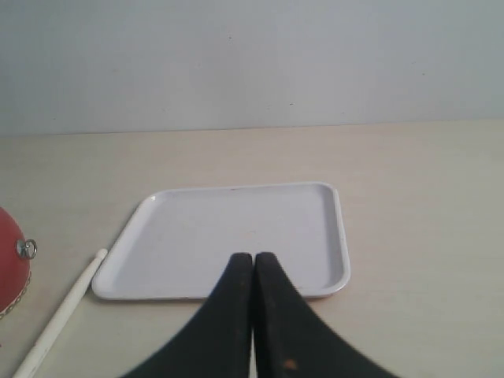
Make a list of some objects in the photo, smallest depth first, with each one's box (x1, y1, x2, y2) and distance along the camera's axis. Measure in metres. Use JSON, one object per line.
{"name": "white stick", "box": [13, 249, 108, 378], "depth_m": 0.341}
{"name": "white tray", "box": [92, 183, 350, 300], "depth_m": 0.451}

